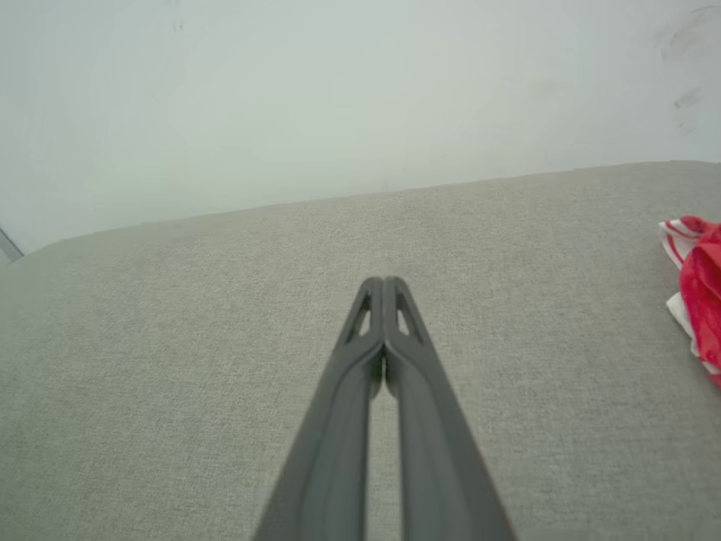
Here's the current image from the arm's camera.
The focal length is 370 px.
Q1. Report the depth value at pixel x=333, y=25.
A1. Roughly 542 mm

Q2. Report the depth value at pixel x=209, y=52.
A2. Roughly 596 mm

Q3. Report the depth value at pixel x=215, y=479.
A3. Roughly 227 mm

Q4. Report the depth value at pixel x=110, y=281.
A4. Roughly 449 mm

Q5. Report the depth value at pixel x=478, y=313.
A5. Roughly 275 mm

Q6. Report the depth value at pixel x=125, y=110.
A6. Roughly 683 mm

